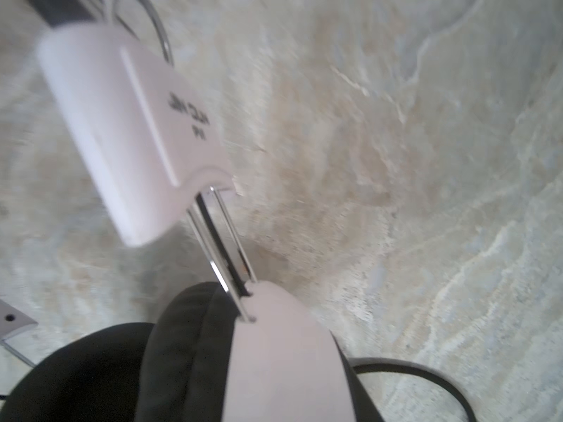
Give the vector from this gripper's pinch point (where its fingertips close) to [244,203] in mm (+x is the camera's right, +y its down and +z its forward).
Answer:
(-24, -61, 68)

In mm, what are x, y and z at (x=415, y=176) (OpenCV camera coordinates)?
(84, -20, 151)

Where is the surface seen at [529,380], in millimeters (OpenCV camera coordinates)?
(171, 109, 157)

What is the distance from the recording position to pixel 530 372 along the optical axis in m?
0.156

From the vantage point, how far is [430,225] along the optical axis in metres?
0.153

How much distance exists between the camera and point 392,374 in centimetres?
16.2

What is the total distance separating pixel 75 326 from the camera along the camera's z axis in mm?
174

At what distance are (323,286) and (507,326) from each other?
4.95 inches

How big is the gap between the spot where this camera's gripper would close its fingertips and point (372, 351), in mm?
103

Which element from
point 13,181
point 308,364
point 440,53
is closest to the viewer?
point 308,364

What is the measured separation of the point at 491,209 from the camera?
0.492 feet

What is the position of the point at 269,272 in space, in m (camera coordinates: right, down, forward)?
(-0.008, 0.040, 0.161)

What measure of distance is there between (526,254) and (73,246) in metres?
0.307

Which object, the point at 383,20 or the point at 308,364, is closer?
the point at 308,364

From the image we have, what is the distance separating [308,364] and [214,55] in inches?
6.47

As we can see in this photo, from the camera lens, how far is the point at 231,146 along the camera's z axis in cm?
15.6

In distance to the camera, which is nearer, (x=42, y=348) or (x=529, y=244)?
(x=529, y=244)

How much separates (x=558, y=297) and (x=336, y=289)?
143mm

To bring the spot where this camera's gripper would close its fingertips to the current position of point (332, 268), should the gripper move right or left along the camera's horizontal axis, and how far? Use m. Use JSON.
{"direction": "right", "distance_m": 0.036}

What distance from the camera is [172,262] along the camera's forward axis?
165mm

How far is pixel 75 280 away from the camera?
17.1 centimetres

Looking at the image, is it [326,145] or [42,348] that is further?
[42,348]

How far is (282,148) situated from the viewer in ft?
0.506

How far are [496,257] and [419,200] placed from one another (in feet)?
0.201

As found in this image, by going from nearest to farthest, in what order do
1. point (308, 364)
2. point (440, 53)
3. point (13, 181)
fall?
point (308, 364)
point (440, 53)
point (13, 181)

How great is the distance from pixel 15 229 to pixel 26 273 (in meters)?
0.031

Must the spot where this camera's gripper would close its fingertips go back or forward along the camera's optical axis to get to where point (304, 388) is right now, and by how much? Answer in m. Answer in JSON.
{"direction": "back", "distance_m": 0.033}
